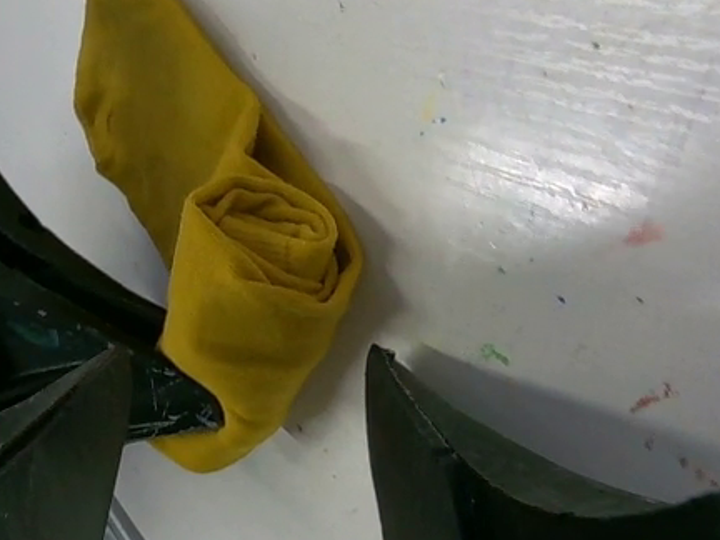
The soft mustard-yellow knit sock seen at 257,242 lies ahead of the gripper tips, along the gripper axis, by 0.022 meters.
